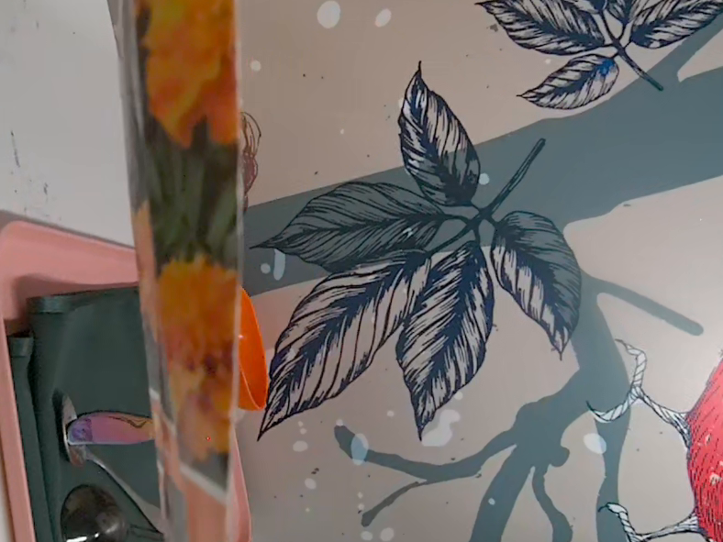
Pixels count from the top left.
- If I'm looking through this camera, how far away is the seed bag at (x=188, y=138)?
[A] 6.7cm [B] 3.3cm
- A
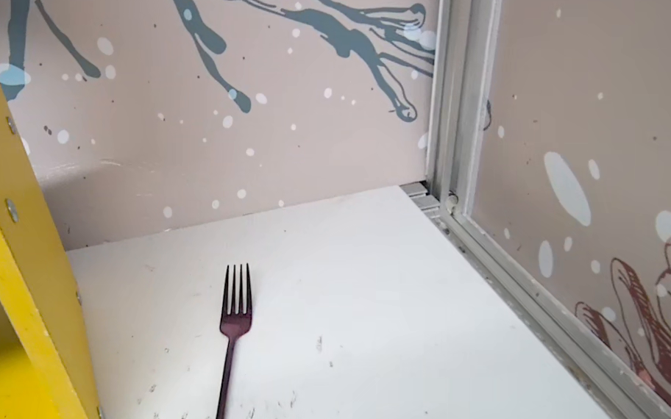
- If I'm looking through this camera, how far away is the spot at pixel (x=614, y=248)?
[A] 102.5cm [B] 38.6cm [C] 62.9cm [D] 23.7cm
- B
